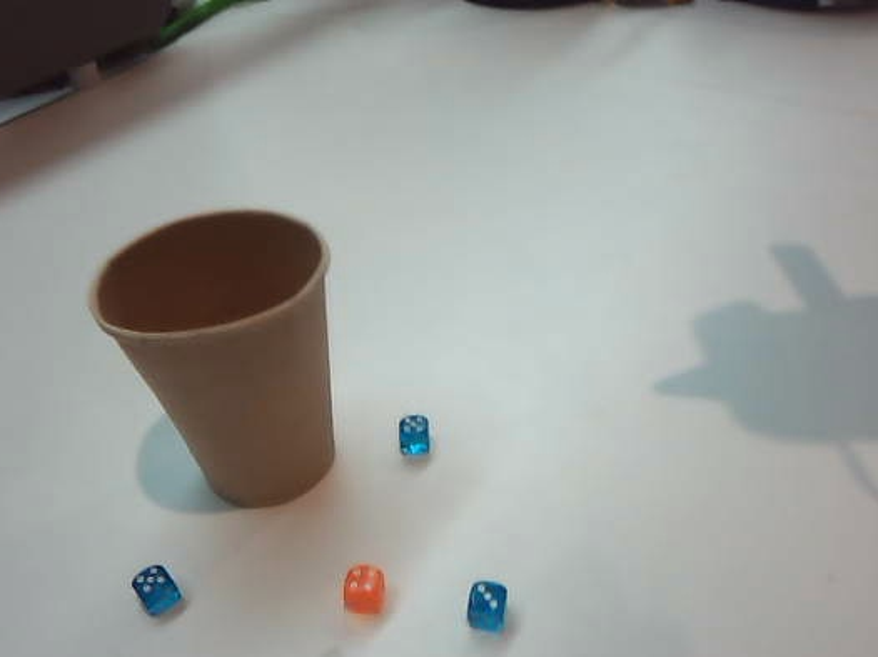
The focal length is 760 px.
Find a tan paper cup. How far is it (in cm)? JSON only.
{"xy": [212, 304], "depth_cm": 28.9}
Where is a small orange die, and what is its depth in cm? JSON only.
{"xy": [364, 582], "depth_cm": 24.8}
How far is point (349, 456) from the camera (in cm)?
30.6
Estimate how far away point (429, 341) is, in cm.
35.5
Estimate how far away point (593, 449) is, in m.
0.298
